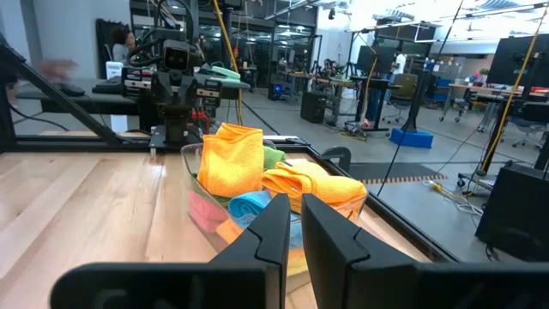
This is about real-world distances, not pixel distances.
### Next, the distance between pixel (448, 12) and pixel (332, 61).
roughly 226 centimetres

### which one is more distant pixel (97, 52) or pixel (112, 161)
pixel (97, 52)

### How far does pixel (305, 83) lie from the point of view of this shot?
roughly 580 centimetres

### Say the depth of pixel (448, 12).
roughly 513 centimetres

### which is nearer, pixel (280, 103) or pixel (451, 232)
pixel (451, 232)

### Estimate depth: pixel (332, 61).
roughly 553 centimetres

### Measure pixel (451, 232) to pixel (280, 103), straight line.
roughly 463 centimetres

